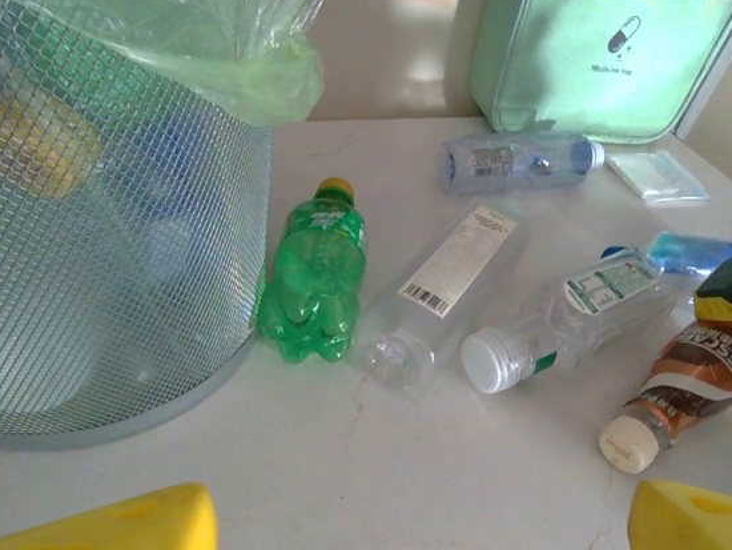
[request] Suppose the lobed green bottle at pixel <309, 271> was accidentally set down in the brown shrink-wrapped bottle at pixel <691, 376>'s spot. To return it, should it go left or right in this view?
[reply] left
[request] Treating the picture as a map oriented with north at the top, which is further south: the lobed green bottle at pixel <309, 271> or the brown shrink-wrapped bottle at pixel <691, 376>?
[reply] the brown shrink-wrapped bottle
[request] Which side of the brown shrink-wrapped bottle at pixel <691, 376> do I nudge, left or right, so it ends up farther from the middle of the image?
[reply] left
